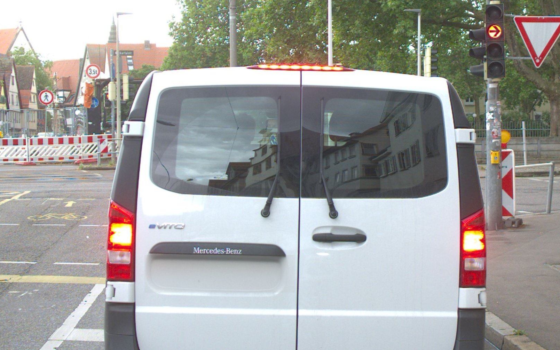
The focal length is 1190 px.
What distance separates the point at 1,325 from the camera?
953cm

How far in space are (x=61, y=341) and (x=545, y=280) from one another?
5.43 meters

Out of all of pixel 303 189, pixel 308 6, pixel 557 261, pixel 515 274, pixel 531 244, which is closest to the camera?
pixel 303 189

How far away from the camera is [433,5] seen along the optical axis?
42.9 metres

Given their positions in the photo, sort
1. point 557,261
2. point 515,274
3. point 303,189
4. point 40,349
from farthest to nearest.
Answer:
point 557,261 → point 515,274 → point 40,349 → point 303,189

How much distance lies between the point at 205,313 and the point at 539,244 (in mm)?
10965

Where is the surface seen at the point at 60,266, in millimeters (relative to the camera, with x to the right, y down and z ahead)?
(-2435, 1005, 13220)

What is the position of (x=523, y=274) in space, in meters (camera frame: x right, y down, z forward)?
(2.55, 1.04, 12.51)

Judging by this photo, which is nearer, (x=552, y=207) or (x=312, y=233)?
(x=312, y=233)

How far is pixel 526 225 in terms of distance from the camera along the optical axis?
1801 centimetres

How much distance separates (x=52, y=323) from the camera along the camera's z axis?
9581mm

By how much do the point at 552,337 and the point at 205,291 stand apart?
13.1 feet

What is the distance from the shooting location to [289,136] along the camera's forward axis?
18.0 feet

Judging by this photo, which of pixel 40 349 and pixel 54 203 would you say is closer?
pixel 40 349

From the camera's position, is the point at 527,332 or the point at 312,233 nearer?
the point at 312,233

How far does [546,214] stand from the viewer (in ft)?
69.5

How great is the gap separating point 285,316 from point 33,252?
944 cm

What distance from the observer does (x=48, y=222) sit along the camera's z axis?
18.6 m

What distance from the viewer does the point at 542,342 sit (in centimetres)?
851

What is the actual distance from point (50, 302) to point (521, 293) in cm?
427

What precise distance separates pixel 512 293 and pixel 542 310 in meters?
0.96

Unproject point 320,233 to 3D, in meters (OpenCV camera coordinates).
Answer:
(0.18, 0.27, 5.43)

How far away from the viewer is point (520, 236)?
55.5 feet
